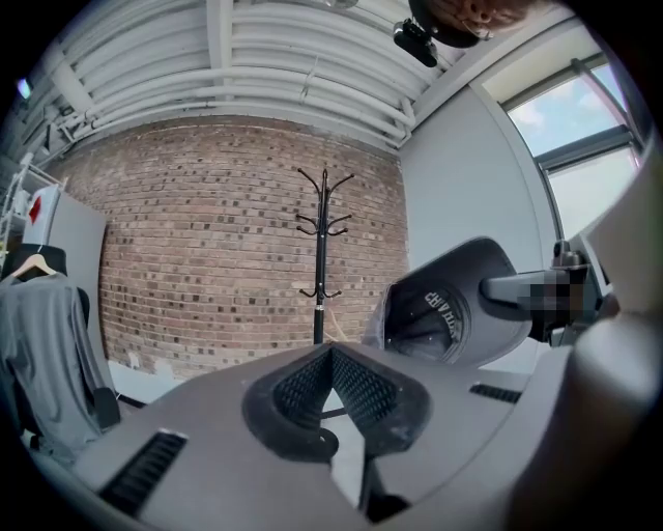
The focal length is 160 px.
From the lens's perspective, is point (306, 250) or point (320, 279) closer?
point (320, 279)

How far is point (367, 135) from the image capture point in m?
1.381

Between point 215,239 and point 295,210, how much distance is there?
23.59 inches

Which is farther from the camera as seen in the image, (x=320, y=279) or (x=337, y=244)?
(x=337, y=244)

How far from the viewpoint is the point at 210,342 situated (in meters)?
0.832

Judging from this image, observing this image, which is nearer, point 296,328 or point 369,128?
point 296,328

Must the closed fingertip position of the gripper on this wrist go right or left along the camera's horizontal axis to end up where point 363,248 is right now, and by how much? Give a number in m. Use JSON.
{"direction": "right", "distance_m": 0.250}

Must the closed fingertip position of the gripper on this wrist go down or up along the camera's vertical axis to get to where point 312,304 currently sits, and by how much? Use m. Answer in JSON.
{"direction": "down", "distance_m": 0.225}

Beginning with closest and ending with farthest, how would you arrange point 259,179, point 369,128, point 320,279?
point 320,279 < point 259,179 < point 369,128

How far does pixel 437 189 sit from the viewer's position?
116.6cm

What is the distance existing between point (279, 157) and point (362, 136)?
0.963m

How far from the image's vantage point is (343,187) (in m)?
1.270

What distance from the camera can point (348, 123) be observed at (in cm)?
117.4

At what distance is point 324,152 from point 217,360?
1.870 m

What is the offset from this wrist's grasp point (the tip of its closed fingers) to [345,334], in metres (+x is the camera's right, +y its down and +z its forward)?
(0.097, 0.486, 1.047)

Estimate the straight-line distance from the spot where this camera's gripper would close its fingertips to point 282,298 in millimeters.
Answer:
995

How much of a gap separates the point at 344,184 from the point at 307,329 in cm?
122.3

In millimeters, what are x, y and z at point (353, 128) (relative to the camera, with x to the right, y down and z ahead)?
(211, -1341, 1227)

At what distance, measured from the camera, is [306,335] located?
1.054 m

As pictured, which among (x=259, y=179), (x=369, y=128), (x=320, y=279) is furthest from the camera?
(x=369, y=128)

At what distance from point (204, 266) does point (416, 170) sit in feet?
6.735

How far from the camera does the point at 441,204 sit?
1139mm

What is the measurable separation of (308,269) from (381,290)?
0.660 meters

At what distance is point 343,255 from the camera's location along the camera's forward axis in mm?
1211

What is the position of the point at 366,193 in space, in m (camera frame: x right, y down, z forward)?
(0.313, -0.663, 1.343)

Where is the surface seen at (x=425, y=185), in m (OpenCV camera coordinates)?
(0.904, -0.781, 1.288)

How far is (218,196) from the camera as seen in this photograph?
922 mm
